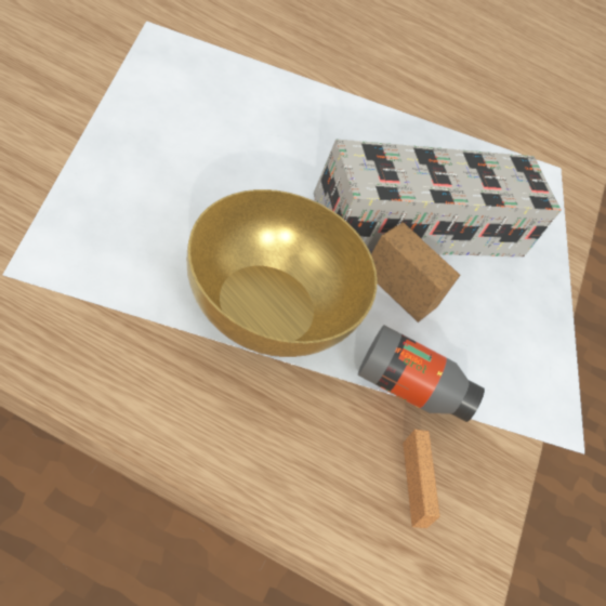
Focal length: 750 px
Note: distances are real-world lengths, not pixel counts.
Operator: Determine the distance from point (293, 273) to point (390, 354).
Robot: ~11.6cm
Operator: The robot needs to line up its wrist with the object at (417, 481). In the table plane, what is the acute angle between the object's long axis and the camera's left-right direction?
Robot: ~89 degrees
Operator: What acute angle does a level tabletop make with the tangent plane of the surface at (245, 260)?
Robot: ~37 degrees
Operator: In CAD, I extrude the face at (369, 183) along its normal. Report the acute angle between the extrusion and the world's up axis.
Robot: ~0 degrees
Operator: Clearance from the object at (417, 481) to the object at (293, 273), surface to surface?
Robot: ~8.3cm
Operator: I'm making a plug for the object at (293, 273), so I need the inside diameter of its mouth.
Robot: ~14.1cm
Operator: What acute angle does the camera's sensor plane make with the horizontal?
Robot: ~40 degrees
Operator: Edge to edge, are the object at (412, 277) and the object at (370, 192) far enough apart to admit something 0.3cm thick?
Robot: yes
